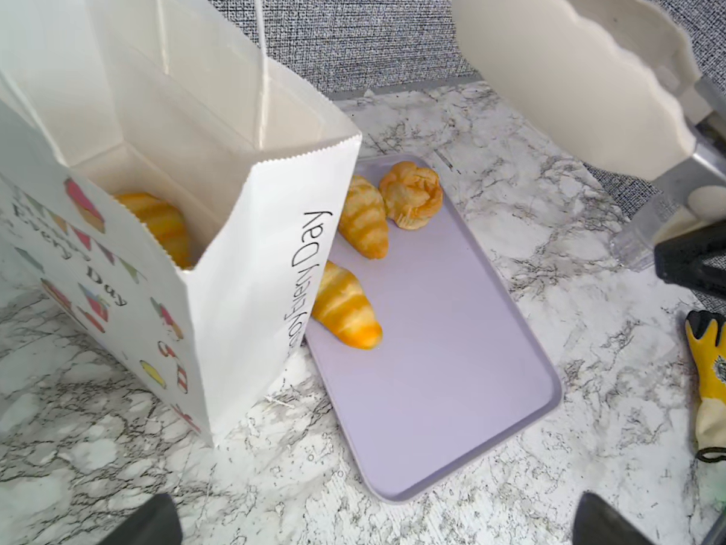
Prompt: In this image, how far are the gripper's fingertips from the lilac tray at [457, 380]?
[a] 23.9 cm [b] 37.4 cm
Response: b

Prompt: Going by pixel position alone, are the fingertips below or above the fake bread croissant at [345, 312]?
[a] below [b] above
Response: a

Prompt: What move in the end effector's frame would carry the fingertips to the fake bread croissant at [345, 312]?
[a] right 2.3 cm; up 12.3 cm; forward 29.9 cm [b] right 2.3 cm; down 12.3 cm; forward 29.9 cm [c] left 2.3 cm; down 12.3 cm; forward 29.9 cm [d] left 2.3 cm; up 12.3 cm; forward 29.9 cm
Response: c

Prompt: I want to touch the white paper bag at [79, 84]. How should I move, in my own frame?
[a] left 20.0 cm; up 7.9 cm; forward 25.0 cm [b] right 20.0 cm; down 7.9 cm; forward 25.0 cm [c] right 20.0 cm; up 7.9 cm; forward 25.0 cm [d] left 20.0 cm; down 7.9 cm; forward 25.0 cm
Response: a

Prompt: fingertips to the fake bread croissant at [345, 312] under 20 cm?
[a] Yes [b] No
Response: b

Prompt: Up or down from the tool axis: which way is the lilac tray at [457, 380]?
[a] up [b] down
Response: b

